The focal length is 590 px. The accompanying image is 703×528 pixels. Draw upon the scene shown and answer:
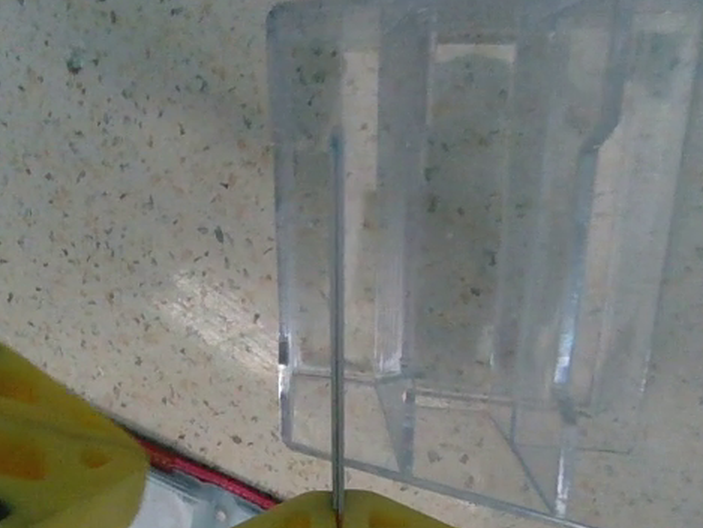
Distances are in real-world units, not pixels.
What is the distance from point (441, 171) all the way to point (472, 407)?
72mm

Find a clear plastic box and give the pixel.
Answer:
[525, 239]

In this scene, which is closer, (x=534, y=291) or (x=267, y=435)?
(x=534, y=291)

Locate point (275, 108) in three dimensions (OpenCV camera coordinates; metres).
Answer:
(-0.022, -0.045, 0.174)

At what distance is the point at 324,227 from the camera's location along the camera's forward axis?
0.178 meters

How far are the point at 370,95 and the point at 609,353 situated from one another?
0.319 ft

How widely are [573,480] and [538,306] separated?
5.6 cm

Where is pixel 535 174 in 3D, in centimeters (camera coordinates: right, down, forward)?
(4.9, -2.3, 15.8)

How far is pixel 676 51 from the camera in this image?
0.143m

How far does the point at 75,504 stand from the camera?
0.082m

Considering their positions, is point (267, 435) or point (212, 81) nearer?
point (212, 81)

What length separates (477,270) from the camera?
6.63 inches

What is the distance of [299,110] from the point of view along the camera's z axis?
6.78 inches

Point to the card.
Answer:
(338, 315)

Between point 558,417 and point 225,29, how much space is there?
0.149 m

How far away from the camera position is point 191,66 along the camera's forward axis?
17.8 centimetres

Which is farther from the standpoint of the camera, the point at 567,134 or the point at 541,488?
the point at 541,488

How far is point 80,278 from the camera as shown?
0.209 metres

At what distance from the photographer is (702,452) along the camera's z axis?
0.162 meters
